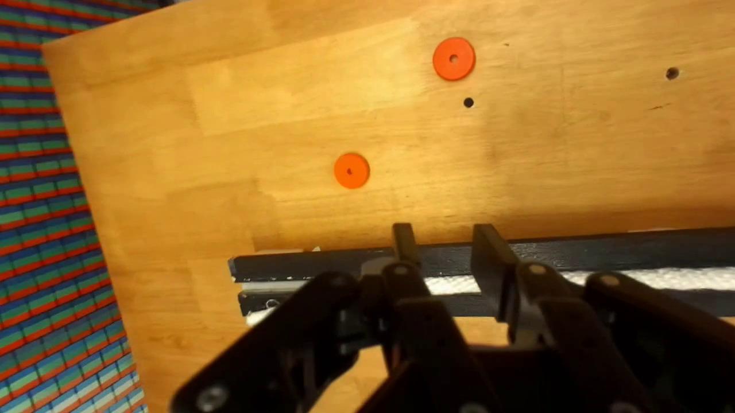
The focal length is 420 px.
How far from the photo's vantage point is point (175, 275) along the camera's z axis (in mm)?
574

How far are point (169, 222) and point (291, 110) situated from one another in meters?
0.237

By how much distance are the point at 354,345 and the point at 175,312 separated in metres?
0.552

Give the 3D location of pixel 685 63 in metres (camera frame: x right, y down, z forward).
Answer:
(0.254, -0.117, 0.339)

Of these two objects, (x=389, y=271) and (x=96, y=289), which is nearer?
(x=389, y=271)

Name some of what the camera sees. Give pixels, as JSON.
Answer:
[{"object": "rope", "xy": [453, 285]}]

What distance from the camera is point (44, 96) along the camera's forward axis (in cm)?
82.6

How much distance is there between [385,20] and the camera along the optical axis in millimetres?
406

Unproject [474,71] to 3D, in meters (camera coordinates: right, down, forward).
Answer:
(0.098, -0.128, 0.391)

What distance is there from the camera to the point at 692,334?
0.324 ft

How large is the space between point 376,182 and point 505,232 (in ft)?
0.459

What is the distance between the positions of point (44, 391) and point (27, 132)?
1.607ft

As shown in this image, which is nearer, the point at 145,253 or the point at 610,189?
the point at 610,189

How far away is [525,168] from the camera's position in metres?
0.397

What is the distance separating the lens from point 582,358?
0.275ft

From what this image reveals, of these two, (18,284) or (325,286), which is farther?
(18,284)

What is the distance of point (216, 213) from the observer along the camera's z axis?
526mm

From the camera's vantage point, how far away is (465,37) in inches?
15.21
